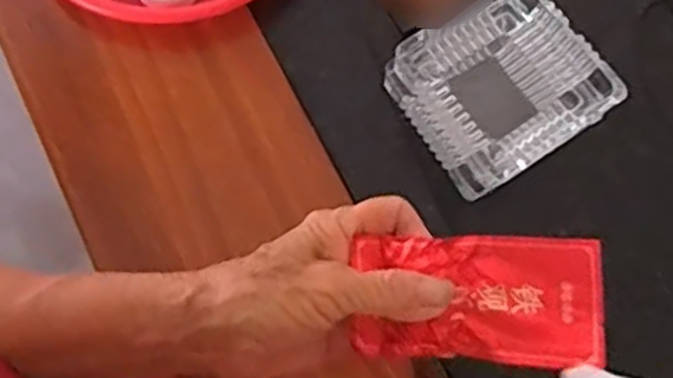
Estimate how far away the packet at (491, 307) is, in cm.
36.0
